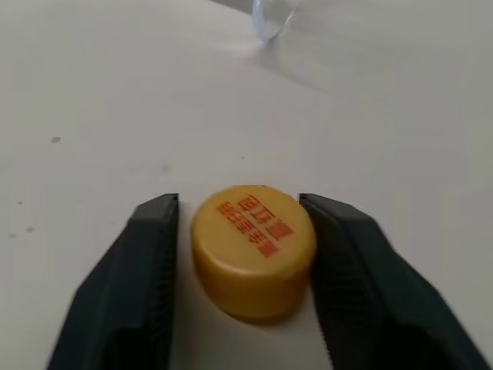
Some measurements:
Input: What would you say the width of the yellow cap is? (in cm) Return JSON.
Output: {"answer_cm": 2.7}
Input: Checking: how far is the yellow cap from my camera right now? (in cm) Return JSON.
Output: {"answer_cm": 8.7}
